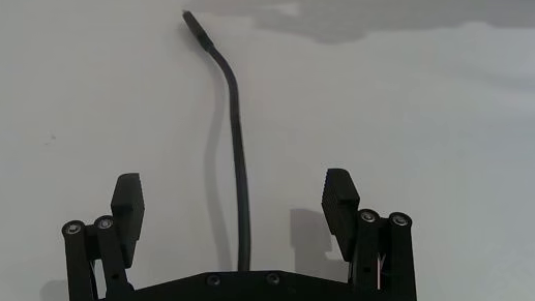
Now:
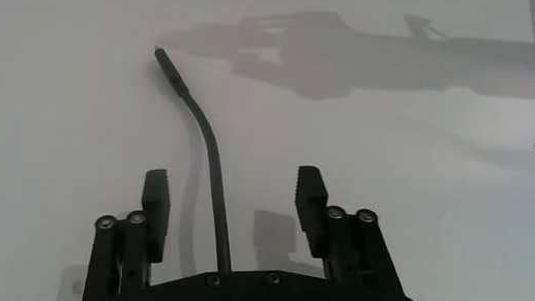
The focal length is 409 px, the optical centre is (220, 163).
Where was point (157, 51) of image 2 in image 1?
[185, 13]
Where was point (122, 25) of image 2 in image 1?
out of view
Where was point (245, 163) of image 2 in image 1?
[269, 103]
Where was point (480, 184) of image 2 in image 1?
[492, 107]
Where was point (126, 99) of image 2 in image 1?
[162, 58]
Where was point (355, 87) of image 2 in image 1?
[372, 31]
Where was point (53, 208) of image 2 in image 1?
[105, 149]
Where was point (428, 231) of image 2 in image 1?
[439, 149]
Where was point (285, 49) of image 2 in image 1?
[304, 2]
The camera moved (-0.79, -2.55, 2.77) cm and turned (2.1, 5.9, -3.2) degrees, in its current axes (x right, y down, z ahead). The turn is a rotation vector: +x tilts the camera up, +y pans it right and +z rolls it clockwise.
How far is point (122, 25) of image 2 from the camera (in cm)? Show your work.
Match in image 1: out of view, so can't triangulate
Depth ~ 29.6 cm
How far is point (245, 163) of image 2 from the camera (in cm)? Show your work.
Match in image 1: (269, 103)
Lens distortion: small
Without the rotation = (269, 103) rotated by (-2.1, -5.9, 3.2) degrees = (229, 120)
Disparity in y = 120 - 163 = -43 px
Pixels from centre = 120 - 163 = -43 px
Depth = (focal length * move down - pixels from centre * move ahead) / disparity = (409 * (-2.55) - (-43) * 2.77) / (-43) = (-1042.95 - (-119.11)) / (-43) = -923.84 / (-43) = 21.5 cm
